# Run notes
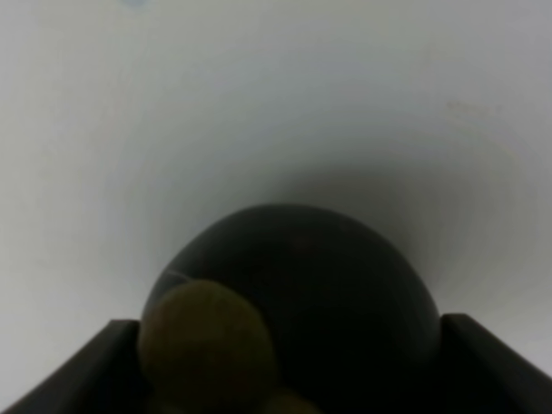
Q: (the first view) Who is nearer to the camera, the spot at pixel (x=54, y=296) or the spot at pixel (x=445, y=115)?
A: The spot at pixel (x=445, y=115)
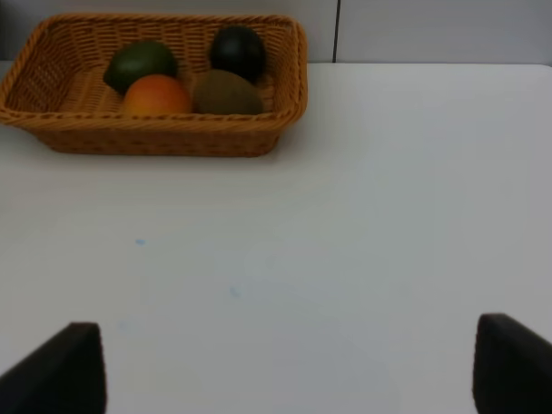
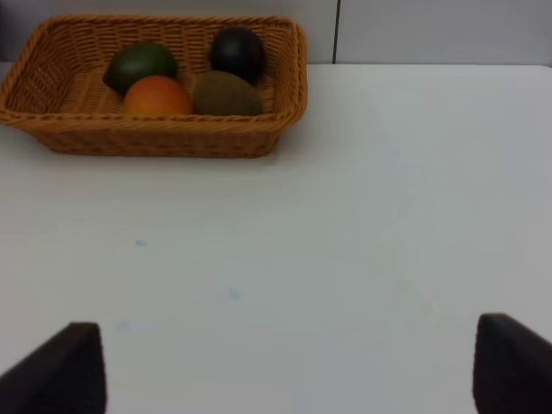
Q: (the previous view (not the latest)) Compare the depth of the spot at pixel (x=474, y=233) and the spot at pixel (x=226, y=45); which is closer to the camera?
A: The spot at pixel (x=474, y=233)
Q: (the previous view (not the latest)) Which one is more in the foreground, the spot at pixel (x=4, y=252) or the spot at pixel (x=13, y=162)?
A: The spot at pixel (x=4, y=252)
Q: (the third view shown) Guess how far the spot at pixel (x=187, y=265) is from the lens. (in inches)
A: 16.4 inches
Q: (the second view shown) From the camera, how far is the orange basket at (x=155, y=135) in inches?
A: 20.1 inches
